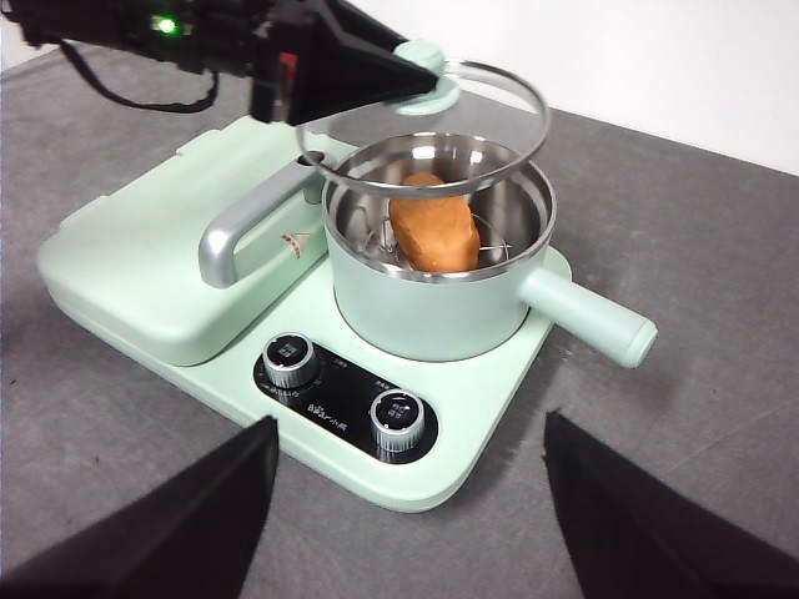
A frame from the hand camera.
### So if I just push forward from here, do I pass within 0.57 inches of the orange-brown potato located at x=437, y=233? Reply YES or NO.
NO.

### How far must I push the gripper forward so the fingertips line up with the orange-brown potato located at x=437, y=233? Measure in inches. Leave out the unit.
9.8

